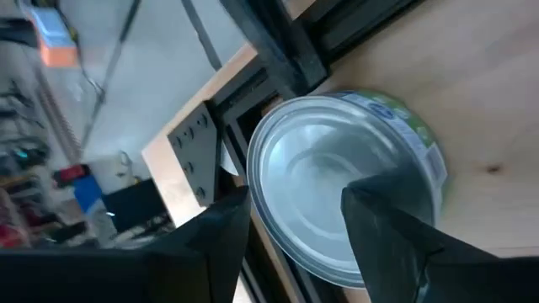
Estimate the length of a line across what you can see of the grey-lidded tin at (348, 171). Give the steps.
Actual size: about 9.0 cm
Edge pixels: (273, 239), (413, 113)
Apparent size = sqrt((413 - 273)^2 + (239 - 113)^2) = 188 px
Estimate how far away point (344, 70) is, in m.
0.121
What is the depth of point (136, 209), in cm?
161.1
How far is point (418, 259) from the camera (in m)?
0.062
